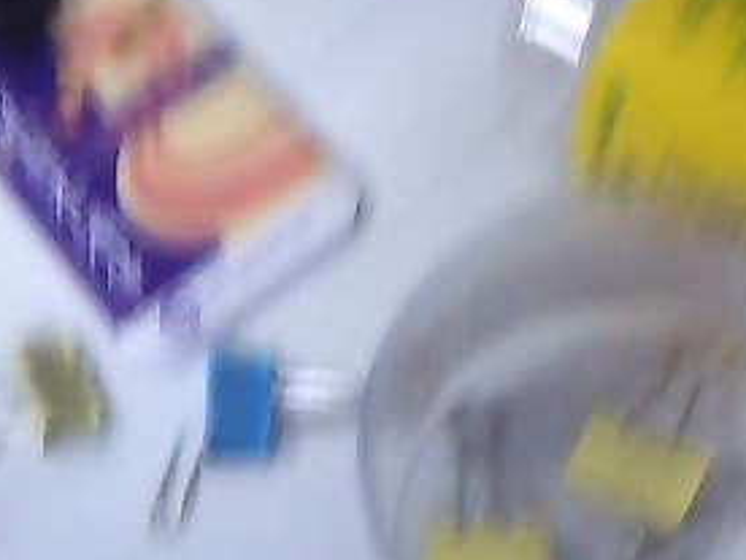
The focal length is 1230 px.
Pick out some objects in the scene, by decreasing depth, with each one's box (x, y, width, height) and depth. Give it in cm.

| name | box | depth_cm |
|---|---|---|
| blue binder clip | [149, 346, 208, 190] | 28.0 |
| yellow binder clip | [562, 352, 152, 184] | 25.2 |

